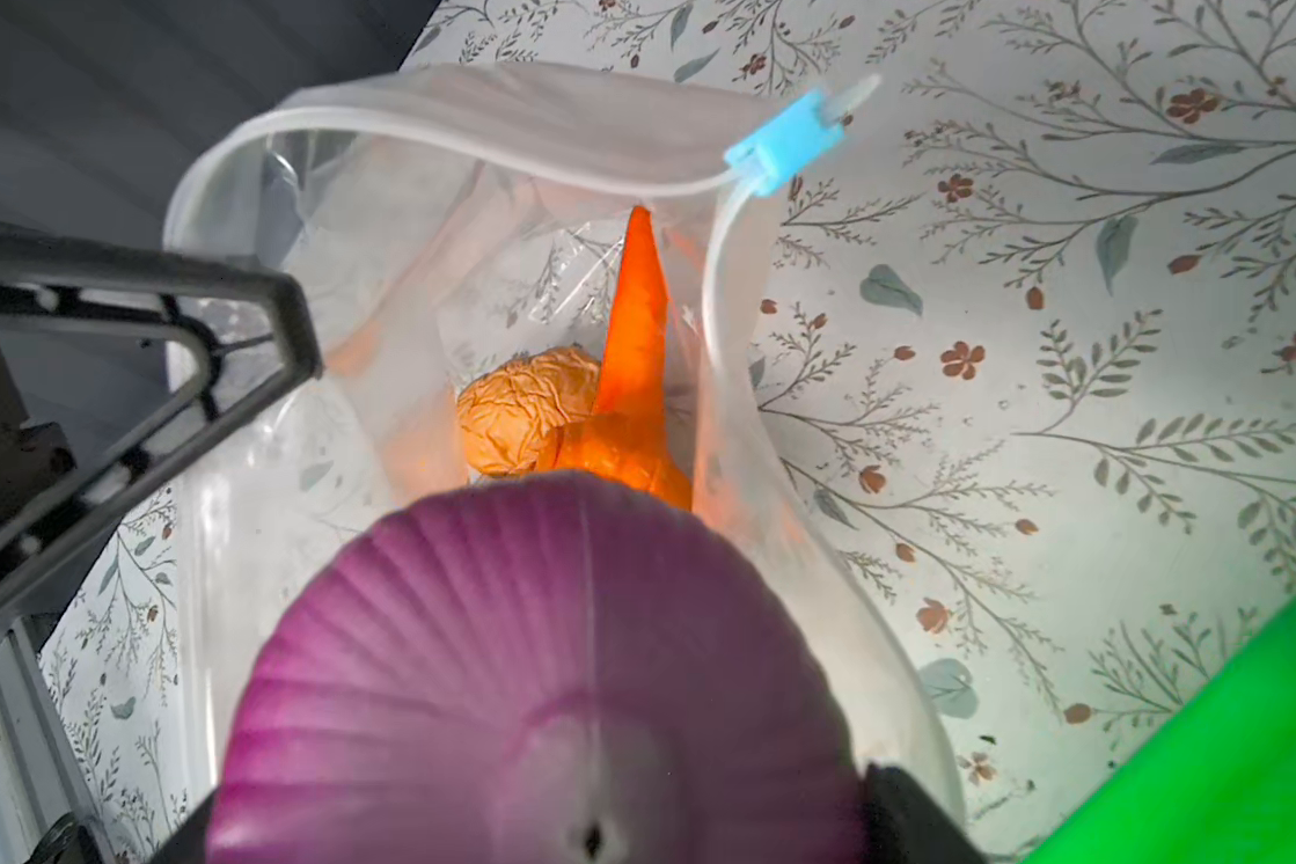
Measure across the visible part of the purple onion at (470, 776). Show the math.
Actual size ≈ 6.2 cm
Edges: (222, 776), (857, 776)
Apparent size = 857 - 222 = 635 px
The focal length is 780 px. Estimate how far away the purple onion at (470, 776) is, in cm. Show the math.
Distance = focal length × actual size / apparent size = 780 × 6.2 / 635 = 7.6 cm
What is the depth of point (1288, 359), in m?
0.272
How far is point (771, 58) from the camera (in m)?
0.447
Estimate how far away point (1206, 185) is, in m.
0.306
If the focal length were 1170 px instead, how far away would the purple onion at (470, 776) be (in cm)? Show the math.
Distance = focal length × actual size / apparent size = 1170 × 6.2 / 635 = 11.4 cm
